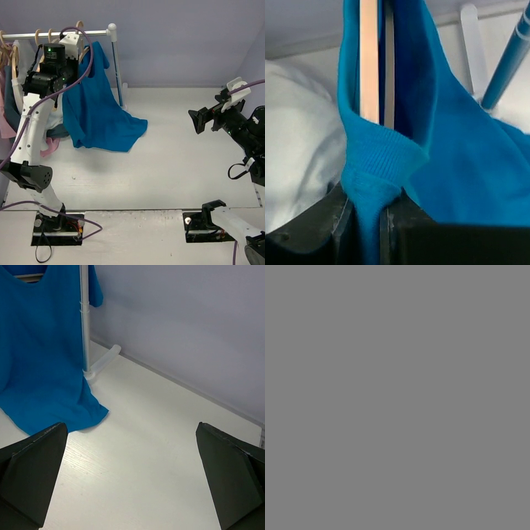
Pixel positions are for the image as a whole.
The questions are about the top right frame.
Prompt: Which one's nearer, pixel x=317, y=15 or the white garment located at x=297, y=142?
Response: The white garment located at x=297, y=142.

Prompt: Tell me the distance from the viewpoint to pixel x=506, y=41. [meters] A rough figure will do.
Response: 0.58 m.

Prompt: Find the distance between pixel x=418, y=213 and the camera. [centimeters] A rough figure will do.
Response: 9 cm.

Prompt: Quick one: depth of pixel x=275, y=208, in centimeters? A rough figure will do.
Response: 45 cm.

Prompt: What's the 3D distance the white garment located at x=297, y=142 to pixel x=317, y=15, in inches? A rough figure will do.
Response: 9 in.

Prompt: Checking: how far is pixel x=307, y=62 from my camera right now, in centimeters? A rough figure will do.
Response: 59 cm.

